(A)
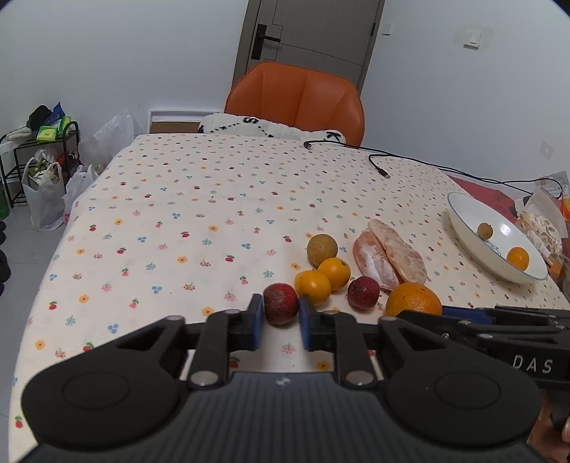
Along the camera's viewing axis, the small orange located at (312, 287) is 0.174 meters out.
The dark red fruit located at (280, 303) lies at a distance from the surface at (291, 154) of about 0.328 meters.
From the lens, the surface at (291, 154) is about 0.430 meters away.
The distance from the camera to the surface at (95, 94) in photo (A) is 1.141 meters.
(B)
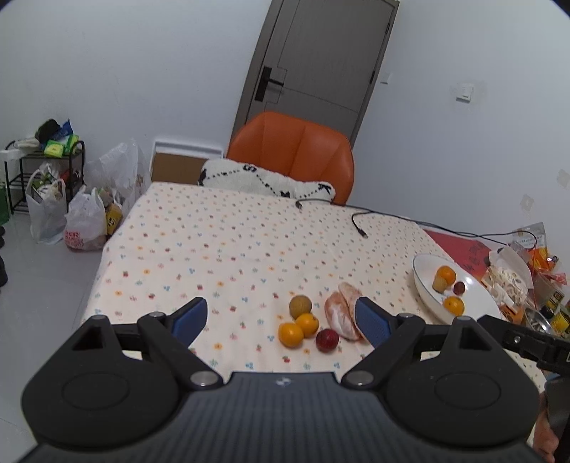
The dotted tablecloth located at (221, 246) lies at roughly 0.369 meters from the camera.
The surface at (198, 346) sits 0.222 meters from the camera.
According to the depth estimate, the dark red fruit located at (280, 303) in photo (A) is 0.155 meters from the camera.
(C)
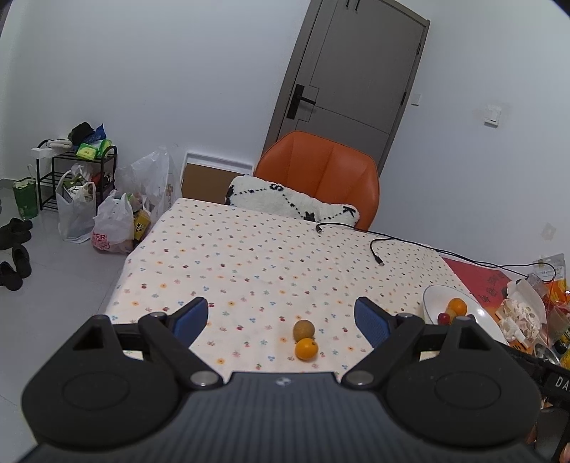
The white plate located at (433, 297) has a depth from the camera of 0.419 meters.
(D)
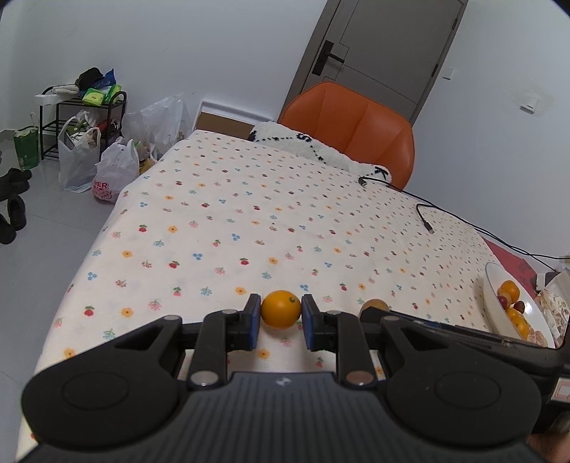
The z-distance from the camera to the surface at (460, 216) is 1.125 meters.
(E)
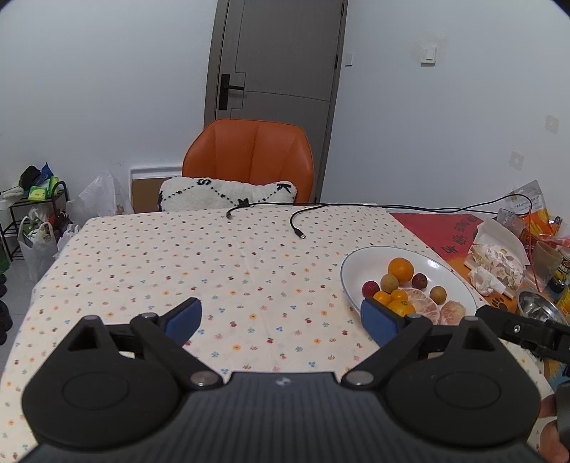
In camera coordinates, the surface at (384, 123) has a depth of 1.253 meters.
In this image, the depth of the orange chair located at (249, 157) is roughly 0.954 meters.
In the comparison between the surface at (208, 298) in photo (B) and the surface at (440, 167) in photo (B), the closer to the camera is the surface at (208, 298) in photo (B).
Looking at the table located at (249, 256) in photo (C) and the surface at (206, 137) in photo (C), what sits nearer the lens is the table located at (249, 256) in photo (C).
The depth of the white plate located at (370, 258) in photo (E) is 0.390 meters.
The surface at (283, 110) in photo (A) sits 0.867 meters from the camera.
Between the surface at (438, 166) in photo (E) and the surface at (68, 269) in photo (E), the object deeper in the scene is the surface at (438, 166) in photo (E).
